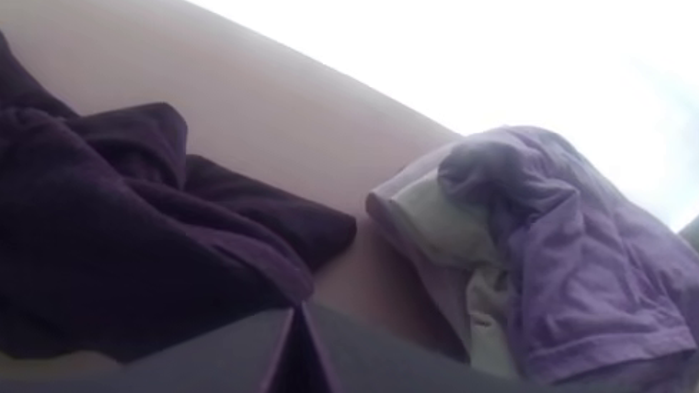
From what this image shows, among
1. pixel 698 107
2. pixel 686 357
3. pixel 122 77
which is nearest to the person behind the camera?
pixel 686 357

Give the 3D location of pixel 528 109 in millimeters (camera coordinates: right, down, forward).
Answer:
(289, -138, 746)

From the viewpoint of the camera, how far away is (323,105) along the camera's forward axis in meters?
0.52

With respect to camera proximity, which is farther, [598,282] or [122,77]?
[122,77]

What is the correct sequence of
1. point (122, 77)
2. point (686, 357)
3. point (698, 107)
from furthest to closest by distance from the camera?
point (698, 107) > point (122, 77) > point (686, 357)

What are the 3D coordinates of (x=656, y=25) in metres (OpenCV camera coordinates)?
(0.458, -0.245, 0.587)

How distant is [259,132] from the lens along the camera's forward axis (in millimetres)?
459

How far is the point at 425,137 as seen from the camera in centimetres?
54.9

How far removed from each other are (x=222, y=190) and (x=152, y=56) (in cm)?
19.8

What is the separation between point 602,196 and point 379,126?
0.25 metres

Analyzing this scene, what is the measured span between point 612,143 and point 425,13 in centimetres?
37.3

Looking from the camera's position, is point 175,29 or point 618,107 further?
point 618,107

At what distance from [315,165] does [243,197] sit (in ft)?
0.32

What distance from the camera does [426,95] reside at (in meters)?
0.68

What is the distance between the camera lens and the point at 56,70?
1.346 ft

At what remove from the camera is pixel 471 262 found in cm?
36.3

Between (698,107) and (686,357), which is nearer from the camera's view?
(686,357)

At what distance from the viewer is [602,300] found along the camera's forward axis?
0.921 feet

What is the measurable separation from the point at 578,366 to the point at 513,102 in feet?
1.87

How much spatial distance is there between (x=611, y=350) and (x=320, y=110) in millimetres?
368

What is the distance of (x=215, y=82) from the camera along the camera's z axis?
482 millimetres

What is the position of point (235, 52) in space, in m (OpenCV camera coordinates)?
(-0.127, -0.162, 0.525)

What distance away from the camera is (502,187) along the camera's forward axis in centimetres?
33.9
